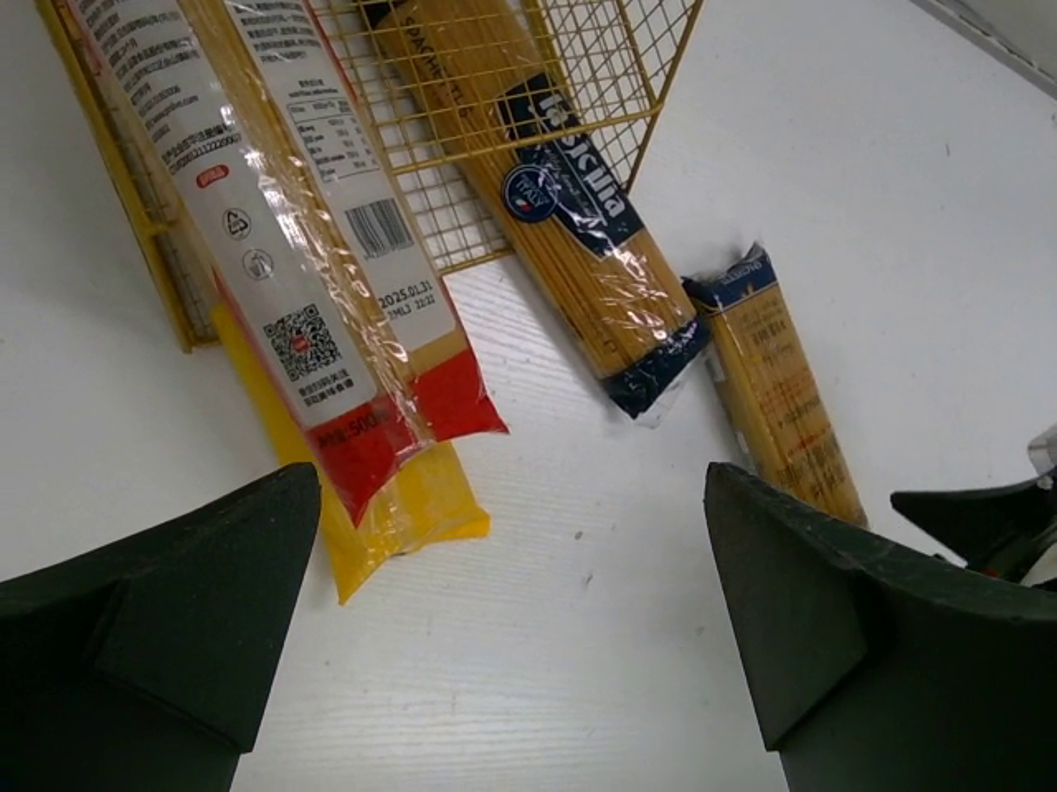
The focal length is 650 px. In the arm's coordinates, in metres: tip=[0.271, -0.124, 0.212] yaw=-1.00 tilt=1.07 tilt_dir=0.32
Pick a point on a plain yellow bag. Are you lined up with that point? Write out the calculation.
Plain yellow bag: at (397, 512)
Where the gripper would land if lowered vertically: (397, 479)
Error right in the picture ≈ 0.012 m
Error up in the picture ≈ -0.015 m
Picture right, in the arm's axes = (cos(yaw), sin(yaw)) = (cos(-1.00), sin(-1.00)) = (0.540, -0.841)
Picture up, in the arm's axes = (-sin(yaw), cos(yaw)) = (0.841, 0.540)
Move = error right * picture right + error up * picture up = 0.012 * (0.540, -0.841) + (-0.015) * (0.841, 0.540) = (-0.006, -0.018) m
New position = tip + move = (0.271, -0.124) + (-0.006, -0.018) = (0.265, -0.142) m
Distance to move = sqrt((-0.006)^2 + (-0.018)^2) = 0.019 m
Lined up (within 0.02 m)? 0.019 < 0.02, so yes
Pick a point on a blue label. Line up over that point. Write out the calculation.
Blue label: at (562, 198)
Where the gripper would land if lowered vertically: (397, 479)
Error right in the picture ≈ 0.098 m
Error up in the picture ≈ 0.152 m
Picture right, in the arm's axes = (cos(yaw), sin(yaw)) = (cos(-1.00), sin(-1.00)) = (0.540, -0.841)
Picture up, in the arm's axes = (-sin(yaw), cos(yaw)) = (0.841, 0.540)
Move = error right * picture right + error up * picture up = 0.098 * (0.540, -0.841) + 0.152 * (0.841, 0.540) = (0.181, 0.000) m
New position = tip + move = (0.271, -0.124) + (0.181, 0.000) = (0.452, -0.124) m
Distance to move = sqrt(0.181^2 + 0.000^2) = 0.181 m
Lined up already (within 0.02 m)? 0.181 >= 0.02, so no
